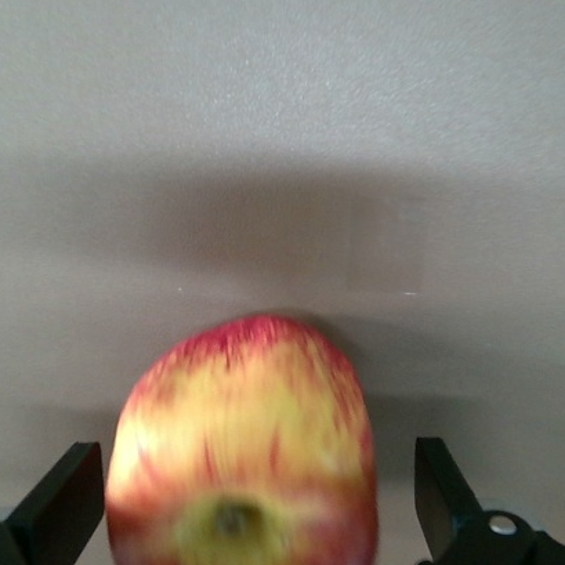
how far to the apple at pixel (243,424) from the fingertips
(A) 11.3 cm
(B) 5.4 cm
(B)
